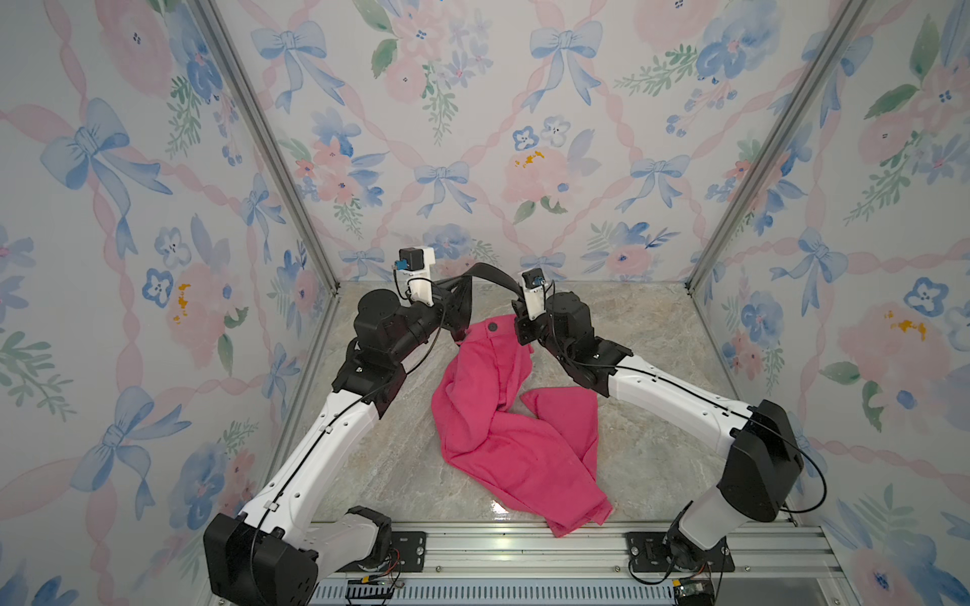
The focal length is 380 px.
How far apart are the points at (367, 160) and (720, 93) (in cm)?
83.1
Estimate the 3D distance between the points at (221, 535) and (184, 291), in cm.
45.5
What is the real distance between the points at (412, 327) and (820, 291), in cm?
84.2
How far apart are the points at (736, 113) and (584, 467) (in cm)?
87.2
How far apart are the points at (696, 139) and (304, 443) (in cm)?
103.5
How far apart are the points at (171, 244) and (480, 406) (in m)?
0.638
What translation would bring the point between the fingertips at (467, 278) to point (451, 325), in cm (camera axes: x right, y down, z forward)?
-2.2, 8.4, -6.6
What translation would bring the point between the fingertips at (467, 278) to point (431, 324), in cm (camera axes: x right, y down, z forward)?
-5.3, 8.3, -7.3
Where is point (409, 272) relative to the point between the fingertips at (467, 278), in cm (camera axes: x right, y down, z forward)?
-8.1, 0.4, -10.8
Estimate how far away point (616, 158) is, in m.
0.946
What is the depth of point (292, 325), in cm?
104.4
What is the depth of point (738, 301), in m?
1.054
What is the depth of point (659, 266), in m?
1.225
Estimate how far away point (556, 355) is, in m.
0.655
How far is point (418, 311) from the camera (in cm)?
60.0
